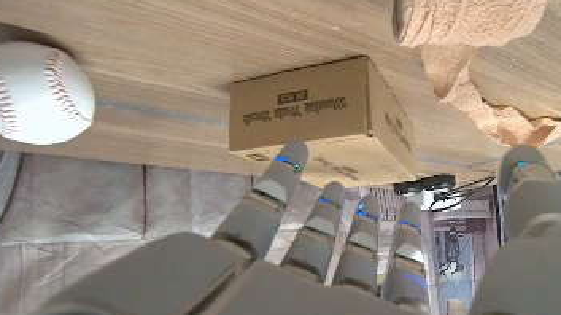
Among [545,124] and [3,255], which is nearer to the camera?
[545,124]

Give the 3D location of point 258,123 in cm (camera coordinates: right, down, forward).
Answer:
(-1.7, -2.8, 35.2)

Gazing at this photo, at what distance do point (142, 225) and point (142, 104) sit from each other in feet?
0.996

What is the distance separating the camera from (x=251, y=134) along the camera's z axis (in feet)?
1.160

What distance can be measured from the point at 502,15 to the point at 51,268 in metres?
0.699

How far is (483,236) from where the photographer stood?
0.940m

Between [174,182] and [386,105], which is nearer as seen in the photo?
[386,105]

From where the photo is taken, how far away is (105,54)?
13.94 inches

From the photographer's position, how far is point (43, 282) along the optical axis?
2.101 ft

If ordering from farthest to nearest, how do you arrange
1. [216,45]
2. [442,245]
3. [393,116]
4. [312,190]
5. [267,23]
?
[442,245] → [312,190] → [393,116] → [216,45] → [267,23]

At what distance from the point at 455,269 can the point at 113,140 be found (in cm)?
84.6

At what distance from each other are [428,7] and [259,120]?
203mm

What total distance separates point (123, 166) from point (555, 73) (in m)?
0.673

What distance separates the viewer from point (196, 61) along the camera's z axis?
34.9cm

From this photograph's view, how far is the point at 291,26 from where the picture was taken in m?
0.287

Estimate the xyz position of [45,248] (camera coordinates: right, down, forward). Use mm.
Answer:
(-348, 137, 652)

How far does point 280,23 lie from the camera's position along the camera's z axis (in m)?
0.285

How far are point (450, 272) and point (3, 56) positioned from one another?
0.955 meters

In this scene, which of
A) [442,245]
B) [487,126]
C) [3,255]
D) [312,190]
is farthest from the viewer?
[442,245]

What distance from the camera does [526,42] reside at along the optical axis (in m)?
0.267

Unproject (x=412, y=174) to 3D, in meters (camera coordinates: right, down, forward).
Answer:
(0.164, 0.018, 0.420)

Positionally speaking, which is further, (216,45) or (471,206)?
(471,206)

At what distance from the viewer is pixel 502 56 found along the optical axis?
28.8 cm
